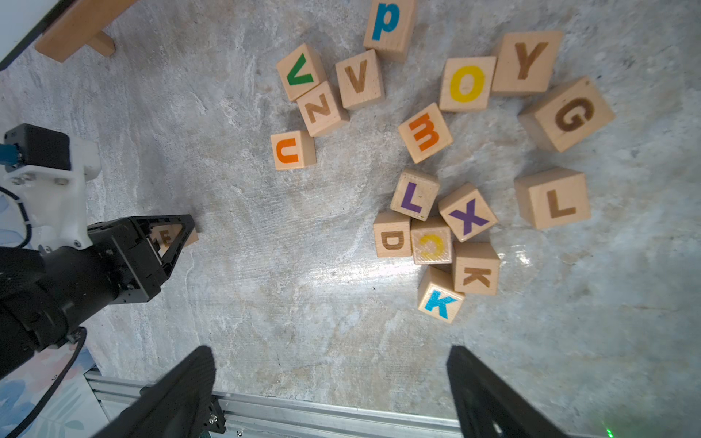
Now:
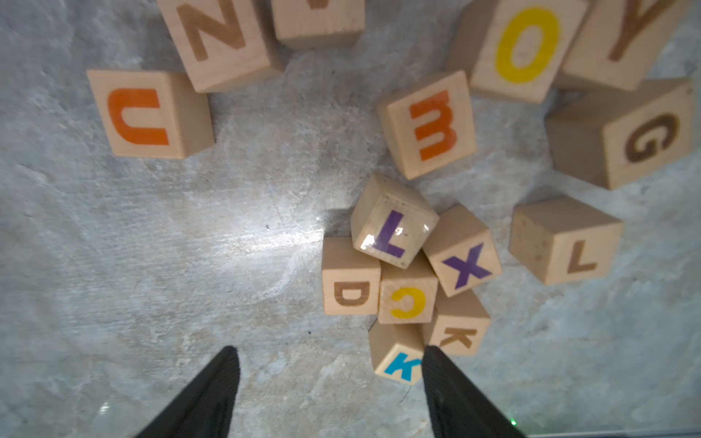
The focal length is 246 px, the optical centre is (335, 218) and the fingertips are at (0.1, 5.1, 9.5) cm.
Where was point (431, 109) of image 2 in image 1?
[420, 123]
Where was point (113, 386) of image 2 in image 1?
[253, 327]
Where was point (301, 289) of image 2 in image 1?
[366, 252]
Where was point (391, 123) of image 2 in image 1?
[400, 134]
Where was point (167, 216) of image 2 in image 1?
[291, 206]
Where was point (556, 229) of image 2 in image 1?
[531, 185]
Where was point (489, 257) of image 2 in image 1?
[482, 208]
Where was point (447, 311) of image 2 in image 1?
[463, 254]
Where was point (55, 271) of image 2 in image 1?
[236, 243]
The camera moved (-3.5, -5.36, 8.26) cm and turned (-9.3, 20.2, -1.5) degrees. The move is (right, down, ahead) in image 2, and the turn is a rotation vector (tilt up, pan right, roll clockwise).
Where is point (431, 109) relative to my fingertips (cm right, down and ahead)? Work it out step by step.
In image 1: (420, 123)
Lens distortion: small
With the camera's turn undone = (420, 123) rotated by (9.3, -20.2, 1.5) degrees = (336, 82)
Shift in x = 336 - 431 = -95 px
Pixels from centre = 336 - 335 = 1 px
Depth = (focal length * move right - pixels from centre * move ahead) / shift = (246 * (-3.5) - 1 * 8.26) / (-95) = (-861 - 8.26) / (-95) = -869.26 / (-95) = 9.2 cm
Right of the camera: about 3.6 cm
Down from the camera: about -3.8 cm
From the fingertips = (right, down, depth) - fingertips = (3.6, -3.8, 9.2) - (0.1, 5.1, 9.5) = (3.5, -8.9, -0.3) cm
Between the fingers? no
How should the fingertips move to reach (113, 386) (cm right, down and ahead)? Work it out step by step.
In image 1: (253, 327)
Lens distortion: small
With the camera's turn undone = (253, 327) rotated by (9.3, -20.2, 1.5) degrees = (145, 295)
Shift in y = 295 - 386 = -91 px
Pixels from centre = 295 - 218 = 77 px
Depth = (focal length * move down - pixels from centre * move ahead) / shift = (246 * (-5.36) - 77 * 8.26) / (-91) = (-1318.56 - 636.02) / (-91) = -1954.58 / (-91) = 21.5 cm
Right of the camera: about -19.4 cm
Down from the camera: about 13.7 cm
From the fingertips = (right, down, depth) - fingertips = (-19.4, 13.7, 21.5) - (0.1, 5.1, 9.5) = (-19.5, 8.6, 12.0) cm
Between the fingers? no
